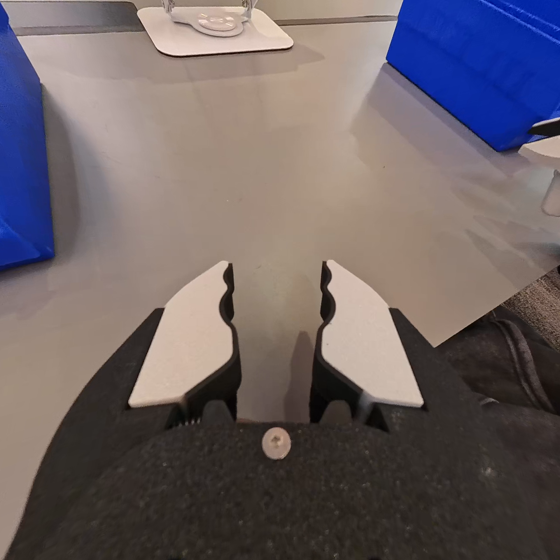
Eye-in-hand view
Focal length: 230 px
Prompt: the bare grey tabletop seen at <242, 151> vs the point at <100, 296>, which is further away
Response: bare grey tabletop seen at <242, 151>

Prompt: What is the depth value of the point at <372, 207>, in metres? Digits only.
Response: 0.248

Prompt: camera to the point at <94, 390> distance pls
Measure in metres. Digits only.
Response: 0.063

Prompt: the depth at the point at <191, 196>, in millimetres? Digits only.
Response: 226

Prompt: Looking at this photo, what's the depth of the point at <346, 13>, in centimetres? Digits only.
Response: 51.1

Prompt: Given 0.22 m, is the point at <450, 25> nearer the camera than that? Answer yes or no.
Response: No.

